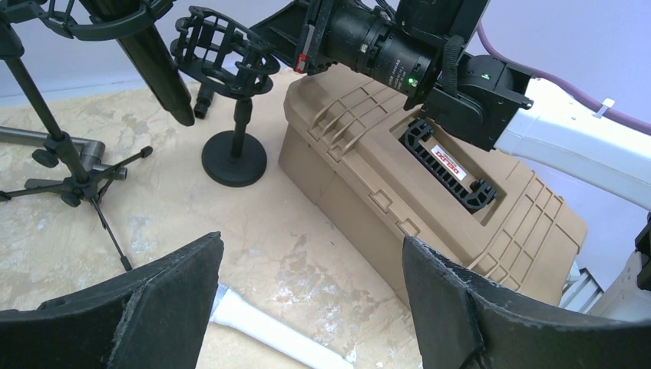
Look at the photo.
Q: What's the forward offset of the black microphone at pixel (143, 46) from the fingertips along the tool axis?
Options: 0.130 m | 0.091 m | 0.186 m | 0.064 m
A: 0.186 m
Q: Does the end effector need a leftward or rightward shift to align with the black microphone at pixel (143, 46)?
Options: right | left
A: left
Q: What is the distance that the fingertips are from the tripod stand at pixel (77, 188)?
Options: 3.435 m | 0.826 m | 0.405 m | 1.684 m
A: 0.405 m
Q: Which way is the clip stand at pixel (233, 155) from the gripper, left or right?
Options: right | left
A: left
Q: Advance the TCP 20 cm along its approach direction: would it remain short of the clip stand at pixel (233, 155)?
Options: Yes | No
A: Yes
